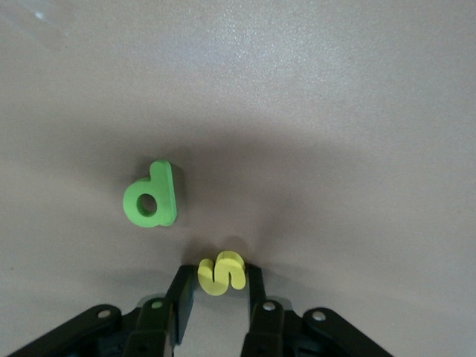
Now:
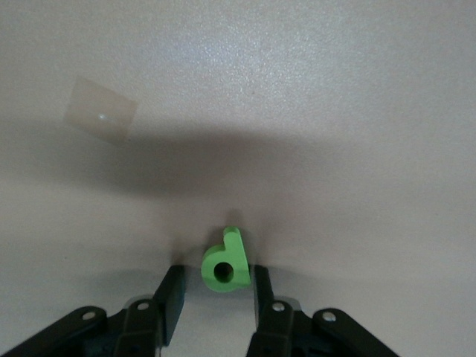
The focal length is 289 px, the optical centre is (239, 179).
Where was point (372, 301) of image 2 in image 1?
[302, 267]
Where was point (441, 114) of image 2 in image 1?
[398, 72]
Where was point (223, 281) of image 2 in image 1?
[145, 215]
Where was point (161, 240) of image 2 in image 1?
[88, 162]
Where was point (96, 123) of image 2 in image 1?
[33, 22]
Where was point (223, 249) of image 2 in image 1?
[149, 180]
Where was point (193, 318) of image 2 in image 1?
[113, 253]
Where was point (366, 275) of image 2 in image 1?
[298, 237]
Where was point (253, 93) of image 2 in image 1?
[202, 17]
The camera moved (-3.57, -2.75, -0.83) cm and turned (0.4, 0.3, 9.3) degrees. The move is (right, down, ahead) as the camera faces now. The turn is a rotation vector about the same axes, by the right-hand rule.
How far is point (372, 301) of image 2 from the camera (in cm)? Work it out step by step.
In image 1: (302, 267)
Lens distortion: small
Corrected for the turn = (302, 267) rotated by (-0.4, -0.3, -9.3) degrees = (314, 258)
Parallax in x = 314 - 372 = -58 px
Pixels from centre = 314 - 239 = 75 px
Depth = (focal length * move right - pixels from centre * move ahead) / parallax = (289 * (-3.57) - 75 * (-0.83)) / (-58) = (-1031.73 - (-62.25)) / (-58) = -969.48 / (-58) = 16.7 cm
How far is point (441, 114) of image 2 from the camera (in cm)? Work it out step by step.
In image 1: (398, 72)
Lens distortion: small
Corrected for the turn = (398, 72) rotated by (-0.4, -0.3, -9.3) degrees = (377, 51)
Parallax in x = 377 - 441 = -64 px
Pixels from centre = 377 - 239 = 138 px
Depth = (focal length * move right - pixels from centre * move ahead) / parallax = (289 * (-3.57) - 138 * (-0.83)) / (-64) = (-1031.73 - (-114.54)) / (-64) = -917.19 / (-64) = 14.3 cm
